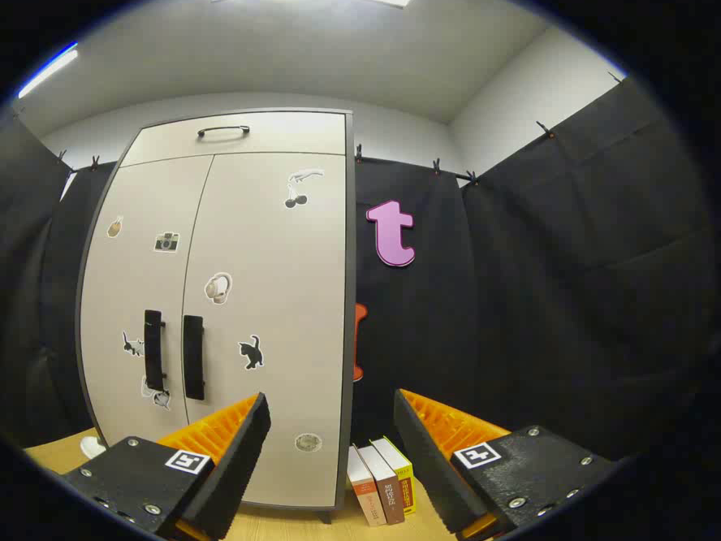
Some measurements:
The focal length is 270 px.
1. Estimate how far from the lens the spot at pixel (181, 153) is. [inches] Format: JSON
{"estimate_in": 16.5}
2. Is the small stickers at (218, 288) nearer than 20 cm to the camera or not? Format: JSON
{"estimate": false}
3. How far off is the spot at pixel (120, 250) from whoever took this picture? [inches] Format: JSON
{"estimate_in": 14.0}
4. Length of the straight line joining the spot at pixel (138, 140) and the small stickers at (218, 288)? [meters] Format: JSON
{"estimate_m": 0.520}
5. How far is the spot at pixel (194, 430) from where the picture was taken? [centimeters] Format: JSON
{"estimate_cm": 7.7}
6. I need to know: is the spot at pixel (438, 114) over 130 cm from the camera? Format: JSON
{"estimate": true}
